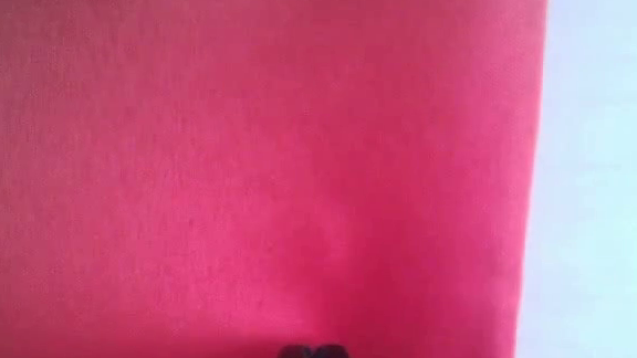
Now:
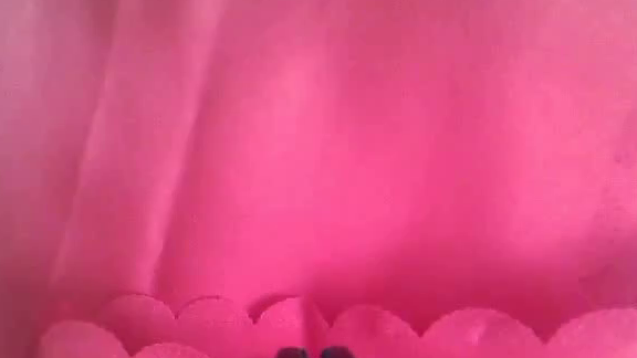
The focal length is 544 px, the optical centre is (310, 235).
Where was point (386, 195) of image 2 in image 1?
[265, 283]
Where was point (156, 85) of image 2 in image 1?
out of view
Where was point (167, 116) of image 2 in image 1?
out of view
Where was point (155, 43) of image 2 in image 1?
out of view
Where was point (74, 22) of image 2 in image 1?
out of view
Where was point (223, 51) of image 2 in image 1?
out of view
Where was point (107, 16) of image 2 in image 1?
out of view
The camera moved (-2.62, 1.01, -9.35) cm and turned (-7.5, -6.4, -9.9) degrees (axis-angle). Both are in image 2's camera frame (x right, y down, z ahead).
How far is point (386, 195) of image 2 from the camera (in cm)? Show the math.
Match in image 1: (265, 283)
Lens distortion: small
With the camera's turn undone = (265, 283) rotated by (7.5, 6.4, 9.9) degrees = (324, 209)
Shift in x = 324 - 386 = -62 px
Pixels from centre = 324 - 310 = 14 px
Depth = (focal length × move right - pixels from centre × move ahead) / shift = (544 × (-2.62) - 14 × (-9.35)) / (-62) = (-1425.28 - (-130.9)) / (-62) = -1294.38 / (-62) = 20.9 cm
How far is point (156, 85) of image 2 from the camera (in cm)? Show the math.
Match in image 1: out of view, so can't triangulate
Depth ≈ 22.9 cm
